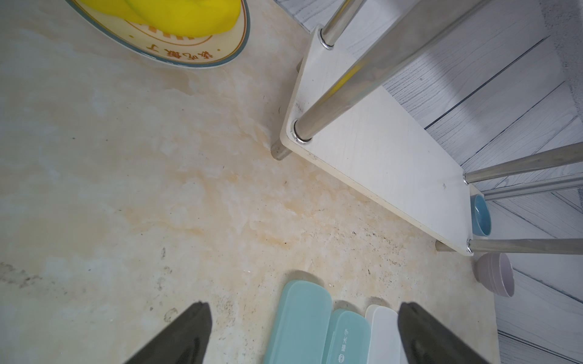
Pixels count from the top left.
Range to the spot at [402, 35]? Answer: 13.2 centimeters
Range to the spot at [424, 103]? Answer: 49.6 centimeters
Range to the spot at [146, 257]? Answer: 19.5 centimeters
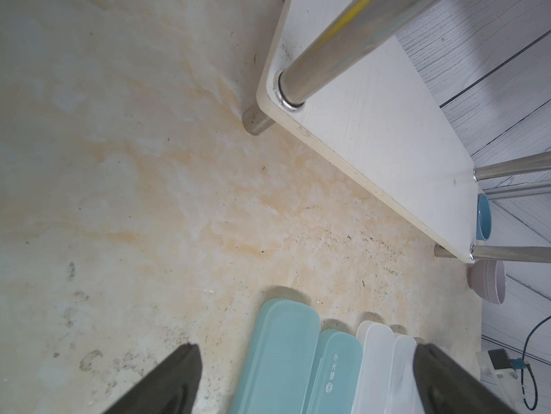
Range to the spot at [321, 306]? Answer: 27.1 centimeters
Range to the spot at [54, 231]? Answer: 16.0 centimeters
Range to the spot at [79, 272]? Answer: 16.3 centimeters
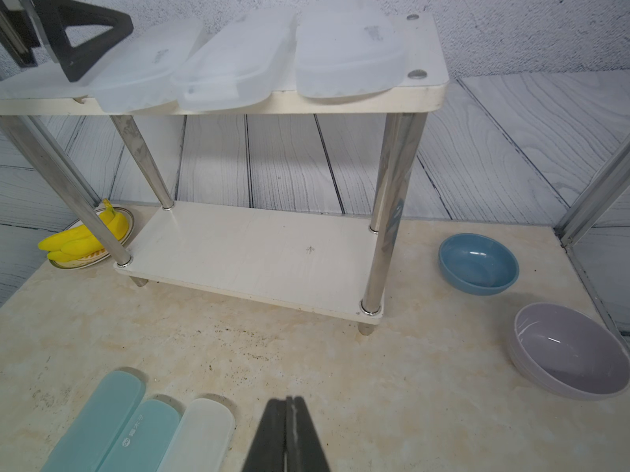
Range to the spot at [14, 439]? Answer: 33.2 centimeters
Range to the spot at [206, 399]? Answer: 35.4 centimeters
Range to the spot at [312, 332]? Answer: 43.3 centimeters
